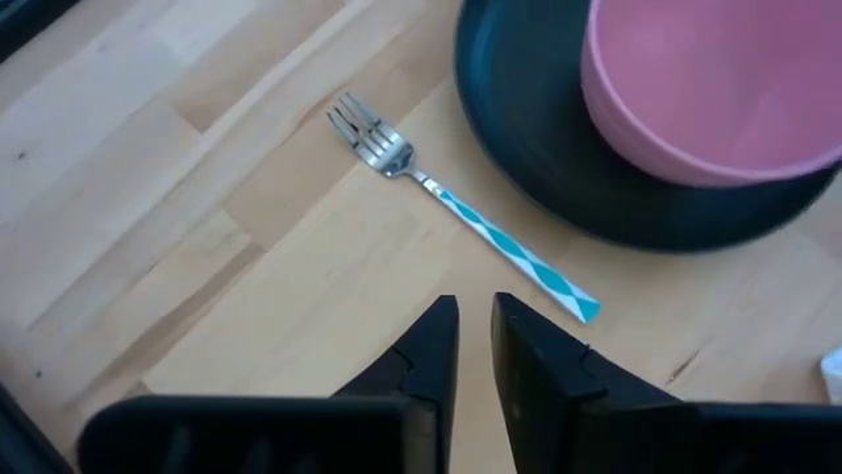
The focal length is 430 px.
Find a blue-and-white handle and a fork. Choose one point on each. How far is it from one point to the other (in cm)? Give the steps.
Blue-and-white handle: at (574, 300), depth ≈ 26.0 cm
Fork: at (382, 146), depth ≈ 28.5 cm
Gap across the image ≈ 15.6 cm
Depth gap = 28.5 − 26.0 = 2.5 cm
Total distance = √(gap across the image² + depth gap²) = √(15.6² + 2.5²) = 15.8 cm
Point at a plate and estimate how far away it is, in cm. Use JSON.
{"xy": [519, 37], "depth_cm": 29.3}
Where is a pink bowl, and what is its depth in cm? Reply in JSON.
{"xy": [712, 73], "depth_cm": 27.5}
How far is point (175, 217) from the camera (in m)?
0.28
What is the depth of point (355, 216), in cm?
27.9
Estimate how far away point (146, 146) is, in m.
0.29
